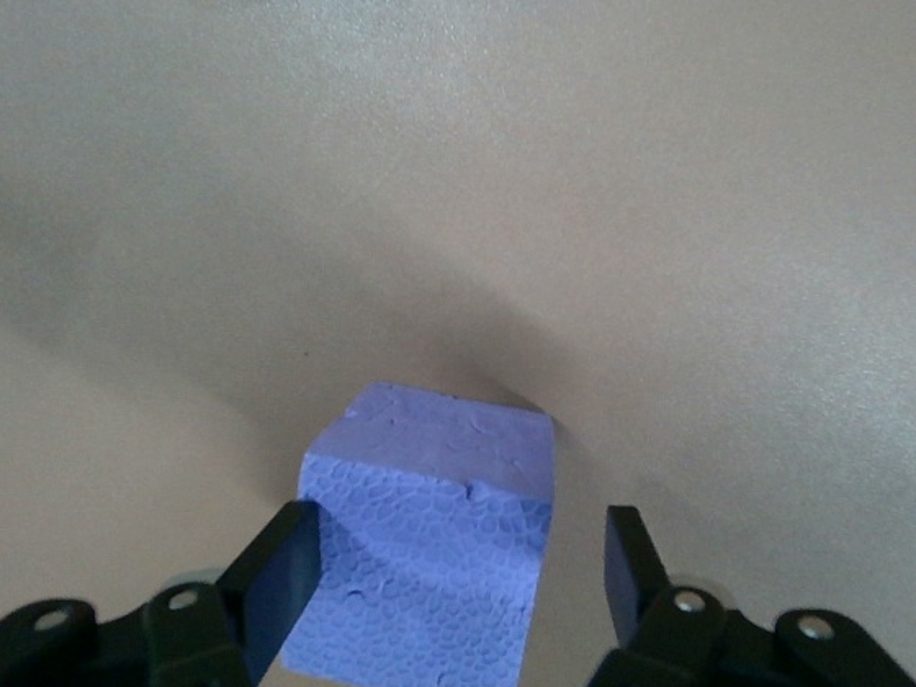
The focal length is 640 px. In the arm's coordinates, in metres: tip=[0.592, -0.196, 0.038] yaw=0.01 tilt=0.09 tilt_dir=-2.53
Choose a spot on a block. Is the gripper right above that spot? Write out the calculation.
Block: at (429, 483)
Where the gripper would land: (462, 549)
Gap right in the image ≈ -0.005 m
Gap up in the image ≈ 0.026 m
Image right, in the arm's axes = (cos(yaw), sin(yaw)) = (cos(0.01), sin(0.01)) = (1.000, 0.010)
Image up, in the arm's axes = (-sin(yaw), cos(yaw)) = (-0.010, 1.000)
Move = gap right × image right + gap up × image up = -0.005 × (1.000, 0.010) + 0.026 × (-0.010, 1.000) = (-0.005, 0.026) m
New position = tip + move = (0.592, -0.196) + (-0.005, 0.026) = (0.587, -0.170) m
Distance to move = √((-0.005)² + 0.026²) = 0.026 m
Lined up (within 0.02 m)? 0.026 ≥ 0.02, so no
